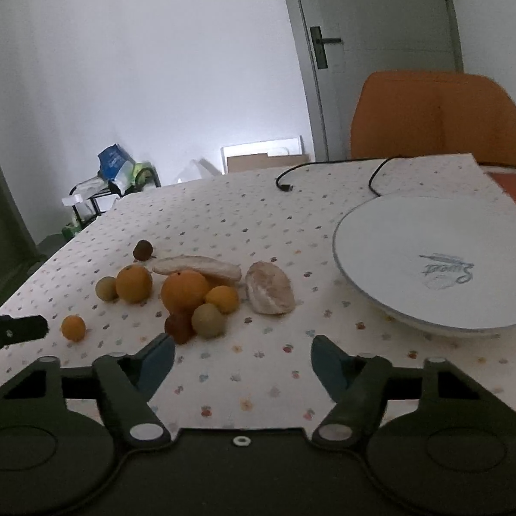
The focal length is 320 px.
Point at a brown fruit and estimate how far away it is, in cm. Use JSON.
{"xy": [133, 282], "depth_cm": 29.6}
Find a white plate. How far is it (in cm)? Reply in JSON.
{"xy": [451, 266], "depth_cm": 23.9}
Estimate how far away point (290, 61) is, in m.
1.390
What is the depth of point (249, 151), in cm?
169.4
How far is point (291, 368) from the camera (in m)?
0.205
